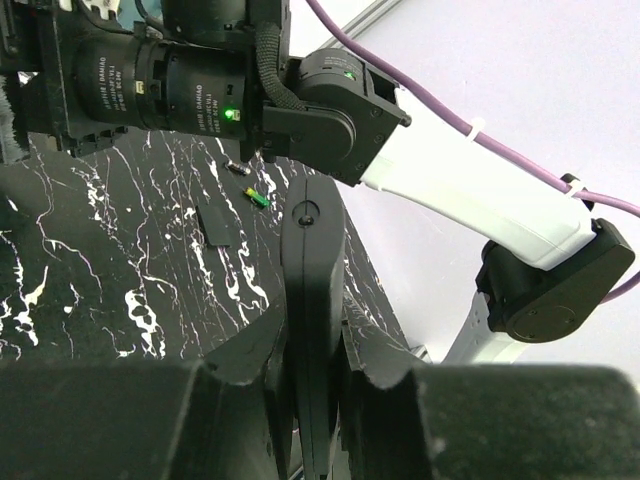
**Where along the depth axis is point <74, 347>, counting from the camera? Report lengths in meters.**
Roughly 0.303 meters

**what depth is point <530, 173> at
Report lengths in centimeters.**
Roughly 28.4 centimeters

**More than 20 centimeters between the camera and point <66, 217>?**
Yes

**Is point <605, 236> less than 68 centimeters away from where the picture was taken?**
Yes

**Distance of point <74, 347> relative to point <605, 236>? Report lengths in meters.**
Roughly 0.412 meters

